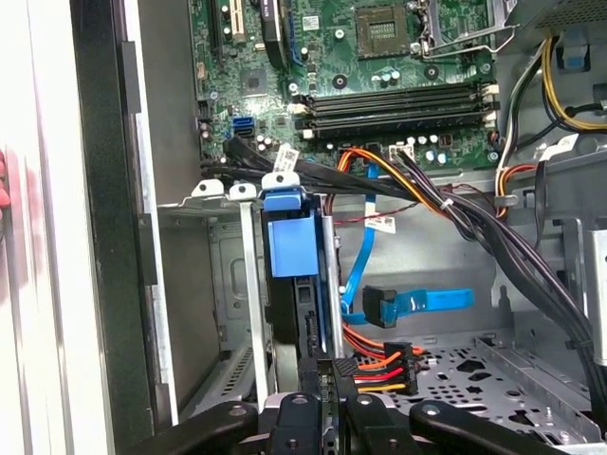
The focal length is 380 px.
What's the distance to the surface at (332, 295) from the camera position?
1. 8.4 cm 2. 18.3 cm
2
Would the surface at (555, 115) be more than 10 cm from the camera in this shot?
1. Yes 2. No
1
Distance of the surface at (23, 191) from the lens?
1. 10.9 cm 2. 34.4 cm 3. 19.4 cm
2
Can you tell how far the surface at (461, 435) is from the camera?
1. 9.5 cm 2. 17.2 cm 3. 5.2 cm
1
